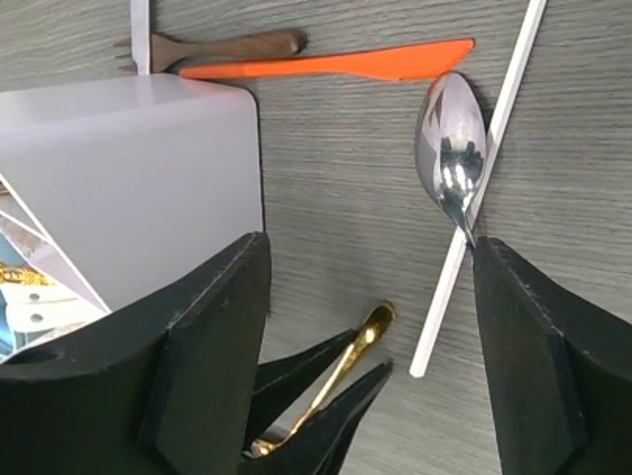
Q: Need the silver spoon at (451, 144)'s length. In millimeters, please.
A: It comes to about 58 mm.
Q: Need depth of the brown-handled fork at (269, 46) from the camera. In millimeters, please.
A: Looks like 294 mm.
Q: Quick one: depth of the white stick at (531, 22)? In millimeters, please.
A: That's 214 mm.
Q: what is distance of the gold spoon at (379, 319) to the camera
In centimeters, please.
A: Maybe 30.1 cm.
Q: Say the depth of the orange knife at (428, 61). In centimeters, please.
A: The depth is 24.7 cm.
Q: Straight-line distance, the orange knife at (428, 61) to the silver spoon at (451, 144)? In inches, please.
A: My estimate is 1.4 in.
